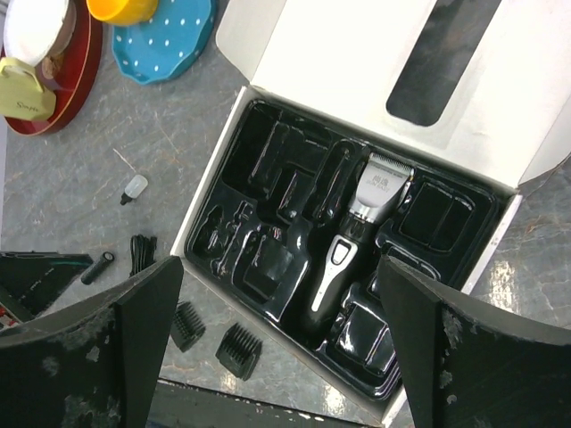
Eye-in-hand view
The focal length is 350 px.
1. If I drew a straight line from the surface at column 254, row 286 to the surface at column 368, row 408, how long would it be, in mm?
about 147 millimetres
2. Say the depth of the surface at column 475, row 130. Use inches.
about 10.1 inches
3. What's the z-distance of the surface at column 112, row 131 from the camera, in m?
about 0.554 metres
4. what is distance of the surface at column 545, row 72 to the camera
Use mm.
about 239 millimetres
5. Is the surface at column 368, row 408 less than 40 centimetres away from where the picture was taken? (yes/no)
yes
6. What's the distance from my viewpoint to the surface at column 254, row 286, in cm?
about 34.9 centimetres
